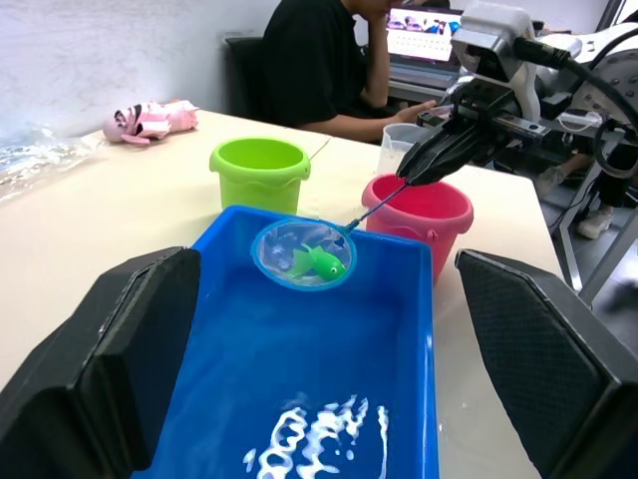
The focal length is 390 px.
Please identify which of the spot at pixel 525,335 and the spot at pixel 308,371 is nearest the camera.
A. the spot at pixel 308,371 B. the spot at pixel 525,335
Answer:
B
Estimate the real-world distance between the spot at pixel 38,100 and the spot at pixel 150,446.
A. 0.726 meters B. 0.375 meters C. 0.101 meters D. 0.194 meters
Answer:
A
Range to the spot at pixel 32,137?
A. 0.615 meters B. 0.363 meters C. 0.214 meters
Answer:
A
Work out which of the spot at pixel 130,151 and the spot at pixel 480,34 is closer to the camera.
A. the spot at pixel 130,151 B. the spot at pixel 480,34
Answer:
B
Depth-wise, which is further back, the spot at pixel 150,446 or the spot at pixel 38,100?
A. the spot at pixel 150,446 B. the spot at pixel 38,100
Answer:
B
